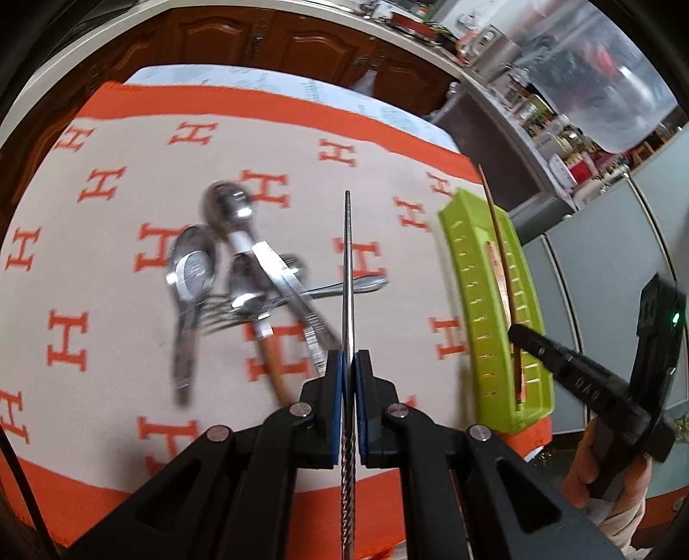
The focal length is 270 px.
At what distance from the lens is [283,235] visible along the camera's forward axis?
0.218 metres

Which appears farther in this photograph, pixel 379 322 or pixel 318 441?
pixel 379 322

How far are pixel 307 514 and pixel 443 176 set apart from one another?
18.26 inches

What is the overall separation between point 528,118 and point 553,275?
0.645 m

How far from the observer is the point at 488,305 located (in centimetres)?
25.0

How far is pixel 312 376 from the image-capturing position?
186mm

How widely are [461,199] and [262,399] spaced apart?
306mm

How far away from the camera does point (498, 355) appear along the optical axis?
0.228 metres

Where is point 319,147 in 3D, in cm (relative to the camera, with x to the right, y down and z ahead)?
(-2.8, -17.2, 28.2)

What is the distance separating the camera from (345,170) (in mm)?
282

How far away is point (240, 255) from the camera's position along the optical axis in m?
0.179

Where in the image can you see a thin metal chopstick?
[347,268]

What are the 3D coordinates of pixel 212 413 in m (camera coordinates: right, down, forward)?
(-0.087, 0.081, 0.146)

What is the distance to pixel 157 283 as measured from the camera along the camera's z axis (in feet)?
0.523

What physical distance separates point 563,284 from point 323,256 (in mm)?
666

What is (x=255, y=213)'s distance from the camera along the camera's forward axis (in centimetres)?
21.5

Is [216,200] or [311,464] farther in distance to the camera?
[216,200]

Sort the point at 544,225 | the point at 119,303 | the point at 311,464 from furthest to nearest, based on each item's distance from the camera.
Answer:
the point at 544,225 > the point at 119,303 > the point at 311,464

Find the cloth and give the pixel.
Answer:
[107,259]
